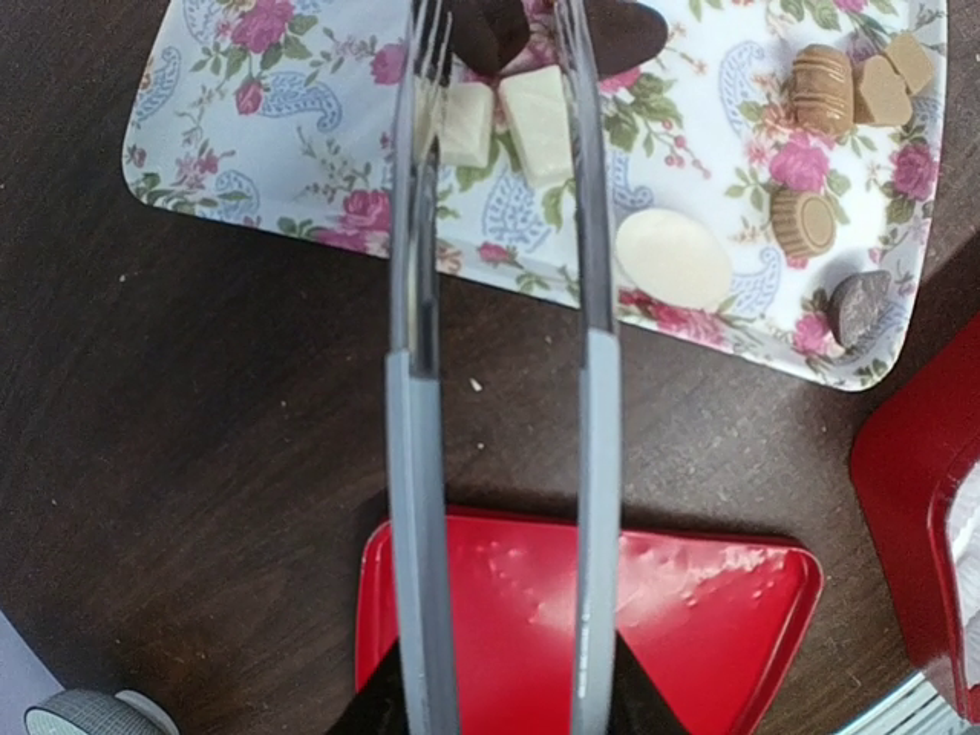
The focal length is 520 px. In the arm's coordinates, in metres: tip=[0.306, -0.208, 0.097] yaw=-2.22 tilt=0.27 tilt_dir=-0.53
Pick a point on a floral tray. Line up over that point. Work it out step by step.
Floral tray: at (264, 114)
Going straight down, the gripper lands at: (517, 491)
Gap right in the picture ~ -0.089 m
Gap up in the picture ~ 0.137 m
Picture right, in the arm's axes = (cos(yaw), sin(yaw)) = (cos(-2.22), sin(-2.22)) = (-0.605, -0.797)
Picture up, in the arm's axes = (-sin(yaw), cos(yaw)) = (0.797, -0.605)
Move = gap right * picture right + gap up * picture up = -0.089 * (-0.605, -0.797) + 0.137 * (0.797, -0.605) = (0.163, -0.012) m
New position = tip + move = (0.306, -0.208) + (0.163, -0.012) = (0.469, -0.220) m
Distance to move = sqrt(0.163**2 + (-0.012)**2) = 0.163 m
Lined up to begin with (within 0.02 m)? 0.163 >= 0.02, so no
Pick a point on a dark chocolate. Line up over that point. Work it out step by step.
Dark chocolate: at (859, 302)
Going straight down, the gripper lands at: (517, 491)
Gap right in the picture ~ 0.120 m
Gap up in the picture ~ 0.071 m
Picture right, in the arm's axes = (cos(yaw), sin(yaw)) = (cos(-2.22), sin(-2.22)) = (-0.605, -0.797)
Picture up, in the arm's axes = (-sin(yaw), cos(yaw)) = (0.797, -0.605)
Move = gap right * picture right + gap up * picture up = 0.120 * (-0.605, -0.797) + 0.071 * (0.797, -0.605) = (-0.016, -0.139) m
New position = tip + move = (0.306, -0.208) + (-0.016, -0.139) = (0.290, -0.347) m
Distance to move = sqrt((-0.016)**2 + (-0.139)**2) = 0.140 m
Lined up to begin with (within 0.02 m)? 0.140 >= 0.02, so no
